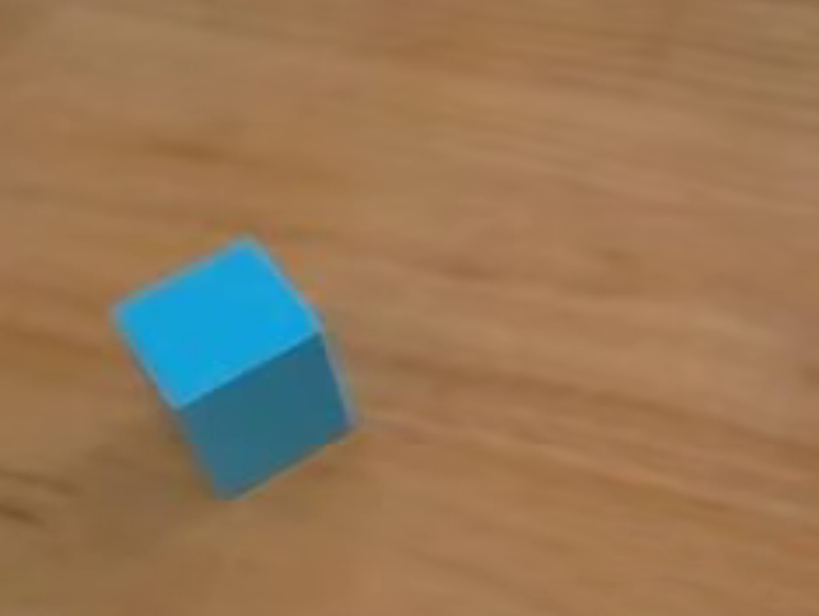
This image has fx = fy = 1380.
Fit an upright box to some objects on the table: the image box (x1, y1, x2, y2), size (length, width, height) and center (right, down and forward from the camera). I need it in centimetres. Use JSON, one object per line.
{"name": "blue cube", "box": [116, 242, 354, 494], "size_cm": [3.0, 3.0, 3.1], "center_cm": [-3.1, 1.4, 26.9]}

